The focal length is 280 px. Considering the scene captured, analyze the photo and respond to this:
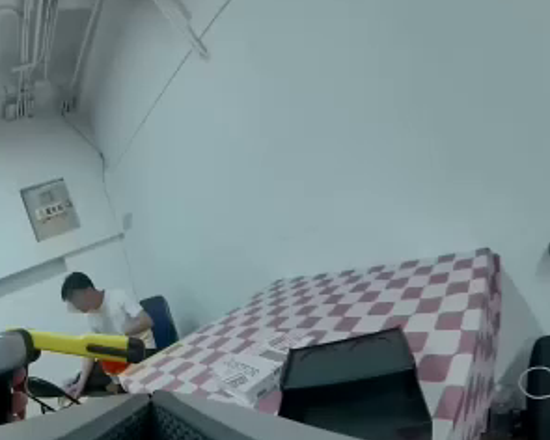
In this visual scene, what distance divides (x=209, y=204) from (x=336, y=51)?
1094 millimetres

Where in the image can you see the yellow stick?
[73,342]

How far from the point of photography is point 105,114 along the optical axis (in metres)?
2.238

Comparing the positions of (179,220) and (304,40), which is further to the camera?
(179,220)

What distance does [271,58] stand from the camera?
125.0 centimetres

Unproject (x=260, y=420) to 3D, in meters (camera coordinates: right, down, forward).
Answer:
(0.000, 0.064, 0.081)

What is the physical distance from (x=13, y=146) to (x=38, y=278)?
1.378m

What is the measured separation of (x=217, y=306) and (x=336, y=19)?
1.841 m

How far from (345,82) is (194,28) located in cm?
91.4

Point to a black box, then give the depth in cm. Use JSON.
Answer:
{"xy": [355, 386], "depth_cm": 47.9}

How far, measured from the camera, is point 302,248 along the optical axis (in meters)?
1.459

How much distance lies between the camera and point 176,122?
1.725 meters

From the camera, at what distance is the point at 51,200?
6.836 feet

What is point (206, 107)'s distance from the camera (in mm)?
1550

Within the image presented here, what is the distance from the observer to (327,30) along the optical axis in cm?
107.5

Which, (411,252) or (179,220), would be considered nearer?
(411,252)

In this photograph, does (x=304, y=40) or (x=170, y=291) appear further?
(x=170, y=291)

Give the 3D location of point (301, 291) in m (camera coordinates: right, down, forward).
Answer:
(0.123, 0.310, 1.273)

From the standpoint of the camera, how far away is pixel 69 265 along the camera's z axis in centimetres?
208.9
